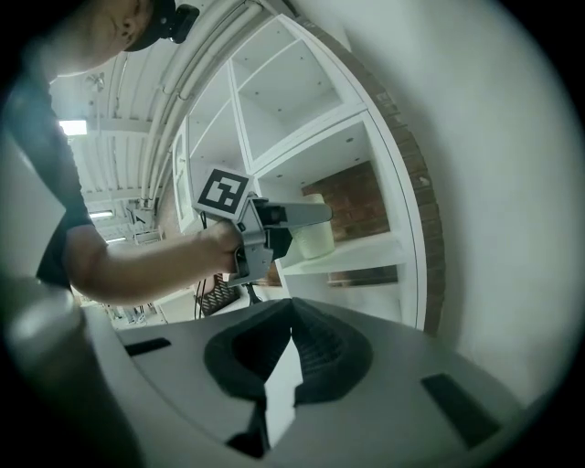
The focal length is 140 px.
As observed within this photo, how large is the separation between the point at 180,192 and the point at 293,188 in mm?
686

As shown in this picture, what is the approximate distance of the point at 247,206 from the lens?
163 millimetres

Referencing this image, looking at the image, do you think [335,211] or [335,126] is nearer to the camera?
[335,126]

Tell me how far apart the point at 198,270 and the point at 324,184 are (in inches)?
20.72

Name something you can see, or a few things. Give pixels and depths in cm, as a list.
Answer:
- cup [318, 239]: 22.9 cm

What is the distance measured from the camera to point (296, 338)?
0.10 metres

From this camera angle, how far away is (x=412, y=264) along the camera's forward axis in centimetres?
17.8

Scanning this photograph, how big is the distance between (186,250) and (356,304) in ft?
1.73

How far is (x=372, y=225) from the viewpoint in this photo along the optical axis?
1.554 ft

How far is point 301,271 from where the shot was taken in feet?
0.96

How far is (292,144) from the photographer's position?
10.02 inches

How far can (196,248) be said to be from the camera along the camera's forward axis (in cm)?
15.8

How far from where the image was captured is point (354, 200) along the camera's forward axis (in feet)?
1.63

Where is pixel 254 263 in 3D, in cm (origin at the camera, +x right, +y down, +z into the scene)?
(-5.2, 4.4, 18.2)

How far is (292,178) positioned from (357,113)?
23.8 centimetres

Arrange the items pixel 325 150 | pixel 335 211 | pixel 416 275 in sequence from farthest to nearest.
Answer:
pixel 335 211, pixel 325 150, pixel 416 275

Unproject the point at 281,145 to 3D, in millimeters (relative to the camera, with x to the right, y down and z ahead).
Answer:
(-24, -184, 267)

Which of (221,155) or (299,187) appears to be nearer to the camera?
(299,187)
